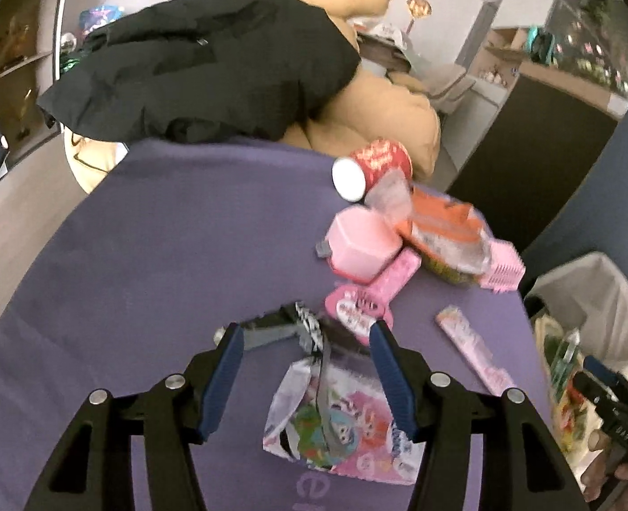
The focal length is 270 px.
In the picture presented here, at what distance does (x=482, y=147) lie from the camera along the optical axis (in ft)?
2.200

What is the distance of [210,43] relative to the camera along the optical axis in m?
0.384

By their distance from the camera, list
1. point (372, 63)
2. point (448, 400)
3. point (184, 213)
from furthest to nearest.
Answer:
point (372, 63)
point (184, 213)
point (448, 400)

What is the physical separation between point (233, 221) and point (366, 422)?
7.76 inches

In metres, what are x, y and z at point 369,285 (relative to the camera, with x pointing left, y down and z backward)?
(-0.044, 0.023, -0.211)

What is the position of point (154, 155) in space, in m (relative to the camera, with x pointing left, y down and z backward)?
(0.193, -0.123, -0.277)

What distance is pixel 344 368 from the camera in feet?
0.572

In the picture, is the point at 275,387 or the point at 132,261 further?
the point at 132,261

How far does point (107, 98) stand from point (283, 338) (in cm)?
39.2

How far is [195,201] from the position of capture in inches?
9.69

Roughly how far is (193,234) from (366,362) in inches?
6.89

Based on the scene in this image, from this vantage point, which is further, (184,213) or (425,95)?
(425,95)

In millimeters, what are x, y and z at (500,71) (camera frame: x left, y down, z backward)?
(-2082, -2040, -1962)

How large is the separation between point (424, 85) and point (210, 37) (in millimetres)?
1967

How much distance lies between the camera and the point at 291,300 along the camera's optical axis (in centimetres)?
20.2

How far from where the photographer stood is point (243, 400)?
14.4 centimetres

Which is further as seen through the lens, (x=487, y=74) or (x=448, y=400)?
(x=487, y=74)

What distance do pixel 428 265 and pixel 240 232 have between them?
7.25 inches

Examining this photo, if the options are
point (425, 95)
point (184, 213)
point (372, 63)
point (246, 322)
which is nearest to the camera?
point (246, 322)

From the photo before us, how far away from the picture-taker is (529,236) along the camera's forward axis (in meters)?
0.402

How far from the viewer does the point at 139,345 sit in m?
0.144

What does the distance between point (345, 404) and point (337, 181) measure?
0.781ft

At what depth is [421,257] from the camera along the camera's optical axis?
25.7 centimetres
